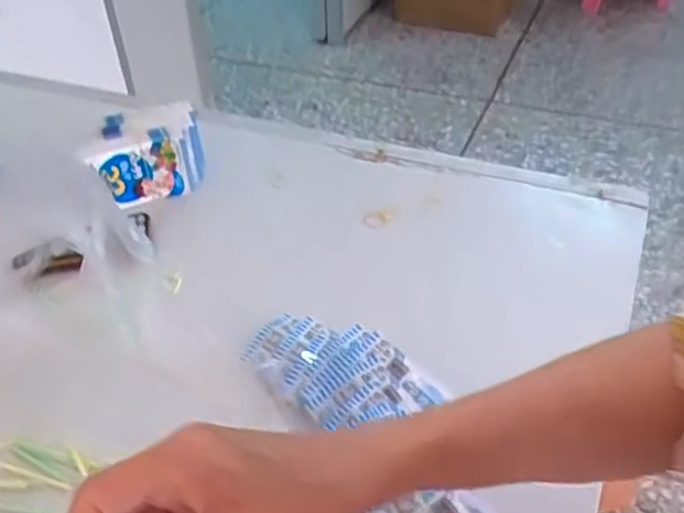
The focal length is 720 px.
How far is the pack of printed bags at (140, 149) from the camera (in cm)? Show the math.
Edges: (77, 155), (198, 127)
Physical size ≈ 12.5 cm
Size in pixels = √((198 − 77)² + (155 − 127)²) = 124 px
Depth = focal length × physical size ÷ size in pixels = 720 × 12.5 ÷ 124 = 72.6 cm
